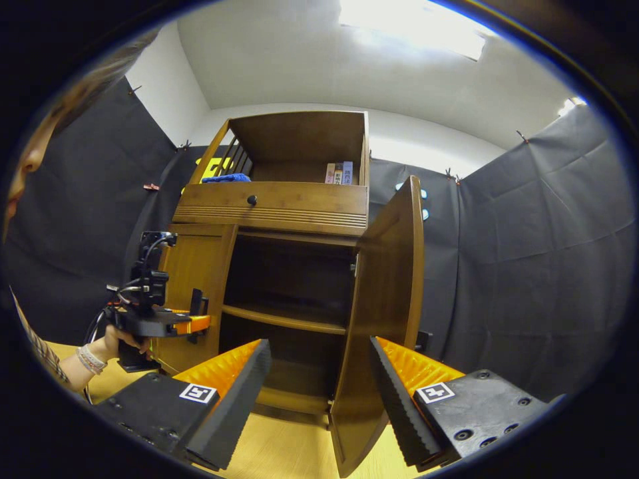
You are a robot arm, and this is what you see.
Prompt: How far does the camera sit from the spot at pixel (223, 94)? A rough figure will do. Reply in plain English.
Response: The depth at the spot at pixel (223, 94) is 1.8 meters.

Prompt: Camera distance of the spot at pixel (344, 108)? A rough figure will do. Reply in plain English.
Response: The spot at pixel (344, 108) sits 2.0 meters from the camera.

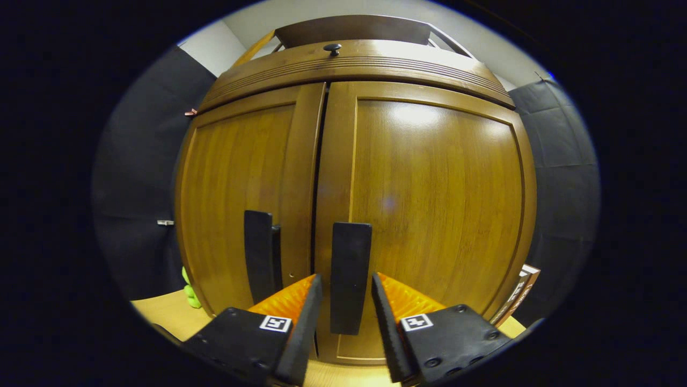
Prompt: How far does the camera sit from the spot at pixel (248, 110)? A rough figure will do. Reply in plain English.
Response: The depth at the spot at pixel (248, 110) is 0.2 meters.

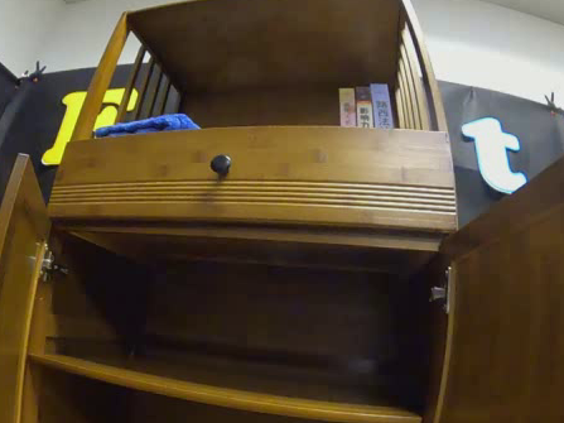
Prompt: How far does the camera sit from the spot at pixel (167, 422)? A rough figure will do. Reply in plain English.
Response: The depth at the spot at pixel (167, 422) is 0.8 meters.

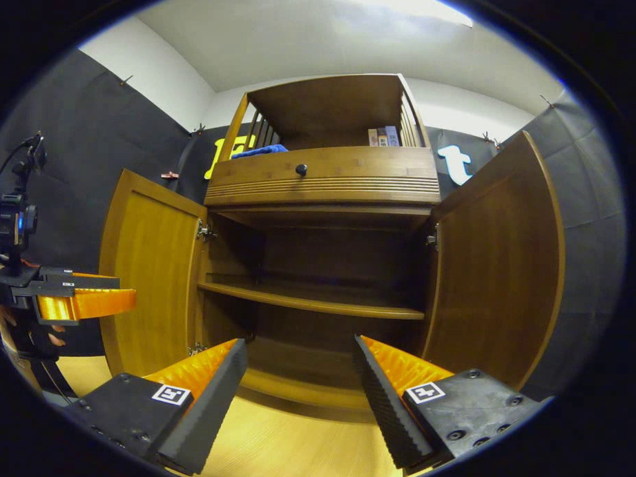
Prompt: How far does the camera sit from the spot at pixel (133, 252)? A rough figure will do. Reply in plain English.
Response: The depth at the spot at pixel (133, 252) is 0.3 meters.

